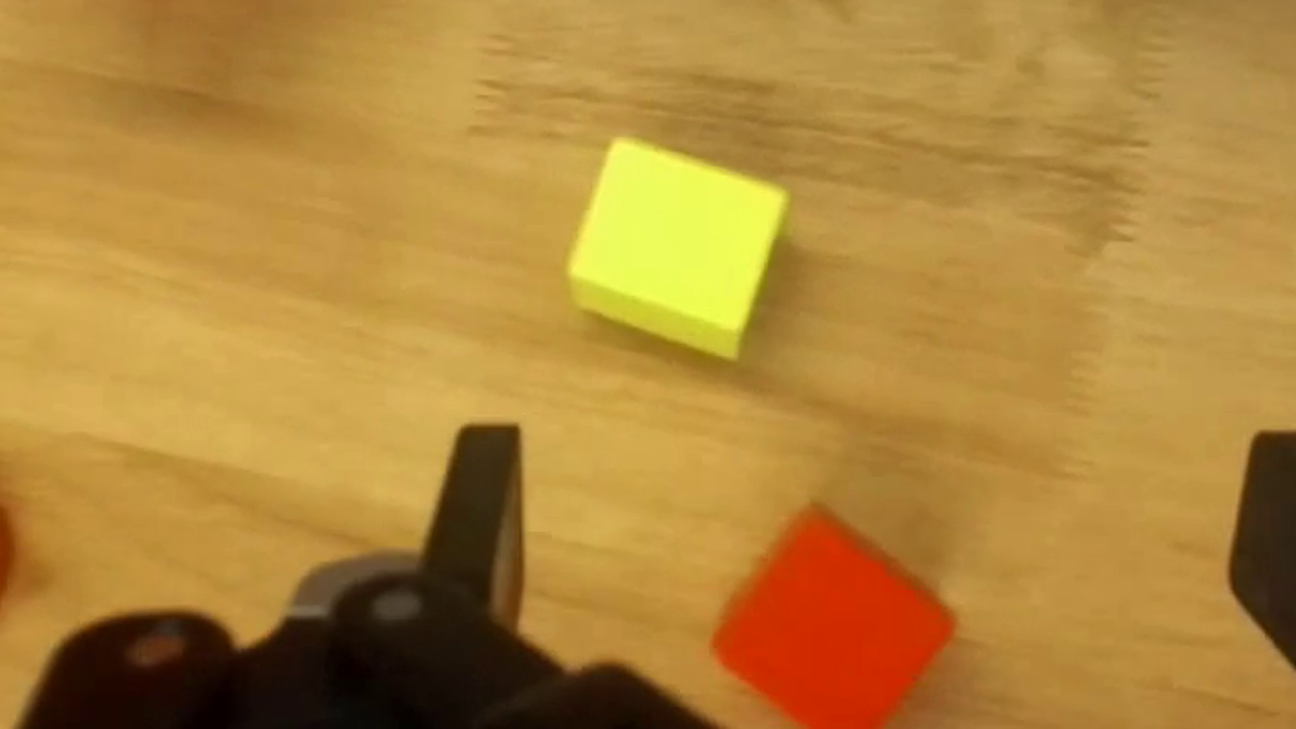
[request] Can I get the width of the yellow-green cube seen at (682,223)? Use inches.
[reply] It measures about 1.4 inches.
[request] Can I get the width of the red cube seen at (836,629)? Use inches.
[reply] It measures about 1.3 inches.
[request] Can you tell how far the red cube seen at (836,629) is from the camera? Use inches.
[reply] Depth: 9.5 inches.
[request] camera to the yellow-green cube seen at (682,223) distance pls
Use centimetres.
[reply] 24.6 centimetres or so.
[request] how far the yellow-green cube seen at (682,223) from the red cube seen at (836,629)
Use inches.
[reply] Roughly 3.1 inches.
